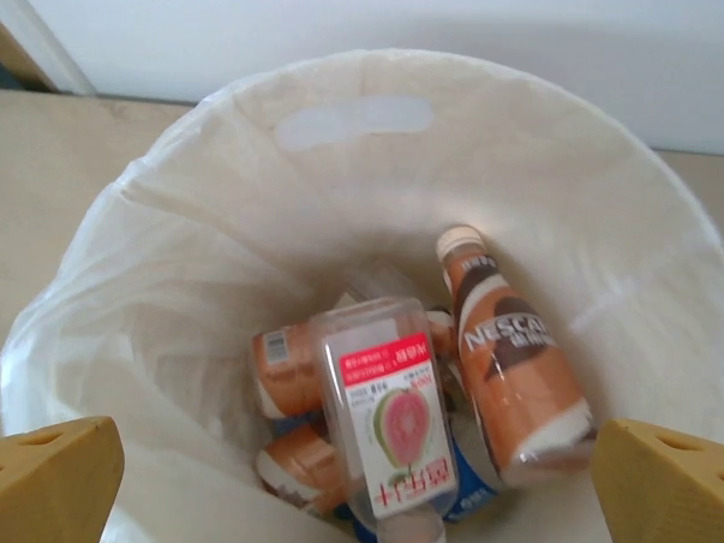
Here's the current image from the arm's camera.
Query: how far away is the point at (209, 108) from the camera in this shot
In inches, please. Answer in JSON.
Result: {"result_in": 8.8}
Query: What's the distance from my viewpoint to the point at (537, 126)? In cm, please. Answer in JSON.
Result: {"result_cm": 23.3}
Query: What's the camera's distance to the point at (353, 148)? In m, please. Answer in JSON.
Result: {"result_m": 0.283}
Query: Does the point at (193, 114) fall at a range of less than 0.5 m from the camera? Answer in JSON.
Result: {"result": true}
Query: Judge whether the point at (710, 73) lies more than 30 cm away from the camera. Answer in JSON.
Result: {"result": true}
